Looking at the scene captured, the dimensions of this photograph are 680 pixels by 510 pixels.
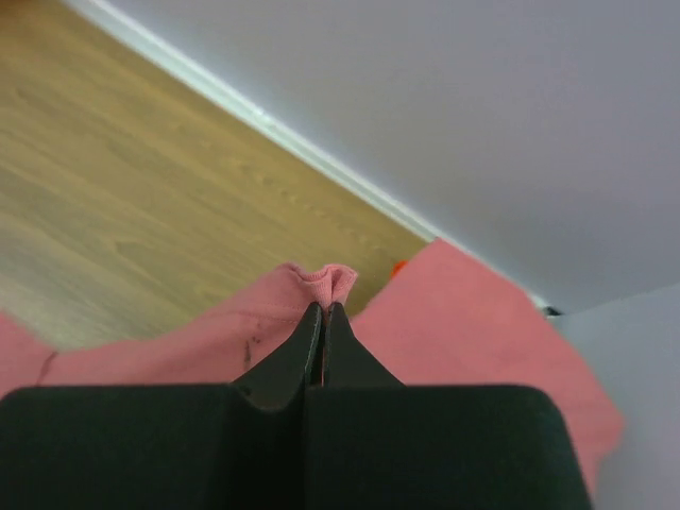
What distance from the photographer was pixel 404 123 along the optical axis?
503mm

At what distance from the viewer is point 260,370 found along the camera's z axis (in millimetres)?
88

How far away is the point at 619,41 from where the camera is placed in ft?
1.09

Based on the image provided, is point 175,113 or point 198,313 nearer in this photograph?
point 198,313

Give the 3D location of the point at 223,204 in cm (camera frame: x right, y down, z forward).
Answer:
(-14.9, -6.6, 52.1)

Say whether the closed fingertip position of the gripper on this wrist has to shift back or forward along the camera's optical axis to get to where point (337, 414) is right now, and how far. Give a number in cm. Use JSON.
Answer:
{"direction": "back", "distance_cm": 11.6}

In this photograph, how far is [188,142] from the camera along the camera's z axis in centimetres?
53.3

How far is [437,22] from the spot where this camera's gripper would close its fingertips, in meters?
0.35

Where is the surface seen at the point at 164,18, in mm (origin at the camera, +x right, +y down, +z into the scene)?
(-233, -311, 538)

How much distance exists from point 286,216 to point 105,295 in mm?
228

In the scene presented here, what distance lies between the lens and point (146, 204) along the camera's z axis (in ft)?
1.59

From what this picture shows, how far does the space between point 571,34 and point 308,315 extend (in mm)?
359

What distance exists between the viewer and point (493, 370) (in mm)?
403

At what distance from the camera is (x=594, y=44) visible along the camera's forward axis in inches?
13.51

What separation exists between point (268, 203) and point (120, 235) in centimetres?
17.7

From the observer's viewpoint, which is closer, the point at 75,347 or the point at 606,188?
the point at 75,347

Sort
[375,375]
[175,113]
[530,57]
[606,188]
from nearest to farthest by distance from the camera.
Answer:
[375,375], [530,57], [606,188], [175,113]

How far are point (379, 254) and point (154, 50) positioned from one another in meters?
0.42

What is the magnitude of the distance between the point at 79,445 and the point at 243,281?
47.5cm

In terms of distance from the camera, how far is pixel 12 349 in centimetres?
39.0

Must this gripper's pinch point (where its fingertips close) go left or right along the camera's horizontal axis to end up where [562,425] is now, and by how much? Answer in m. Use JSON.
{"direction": "right", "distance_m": 0.023}

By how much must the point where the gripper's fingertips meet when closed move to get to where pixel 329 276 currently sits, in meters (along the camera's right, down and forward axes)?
(0.001, -0.012, 0.007)

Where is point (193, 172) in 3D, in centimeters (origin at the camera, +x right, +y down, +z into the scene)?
(-18.7, -10.6, 52.2)

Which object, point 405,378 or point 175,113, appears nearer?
point 405,378

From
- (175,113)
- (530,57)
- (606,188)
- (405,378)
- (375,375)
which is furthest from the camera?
(175,113)

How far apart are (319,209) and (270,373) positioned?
489 millimetres

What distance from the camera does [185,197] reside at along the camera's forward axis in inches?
19.93
